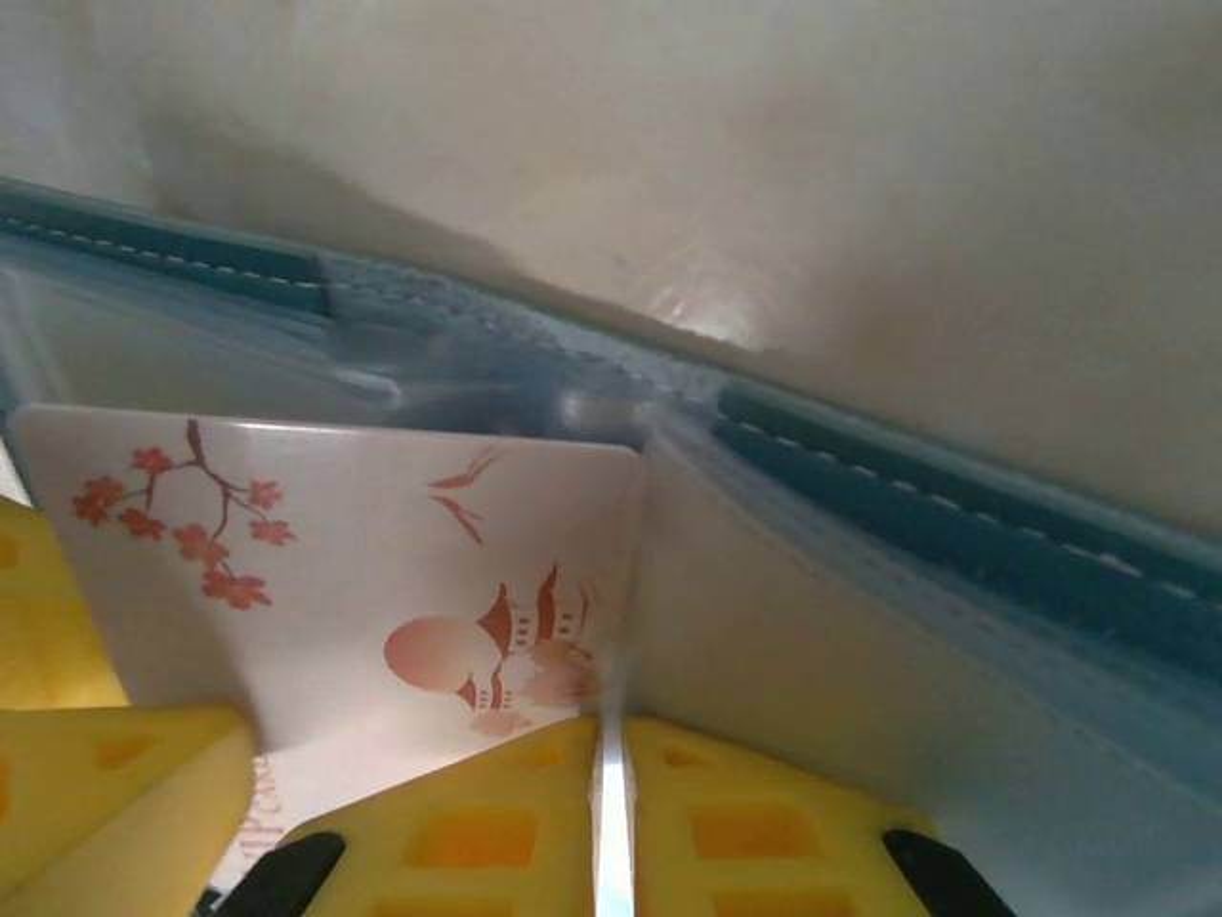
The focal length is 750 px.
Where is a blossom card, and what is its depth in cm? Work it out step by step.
Position in the image: (417, 587)
Opposite edges: (74, 571), (621, 610)
Size in the image = √((621 - 74)² + (610 - 571)²) = 548 px
Real size ≈ 5.3 cm
Distance from the camera = focal length × real size / size in the image = 750 × 5.3 / 548 = 7.3 cm
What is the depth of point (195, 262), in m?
0.080
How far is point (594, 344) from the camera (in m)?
0.066
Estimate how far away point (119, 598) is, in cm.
7.3
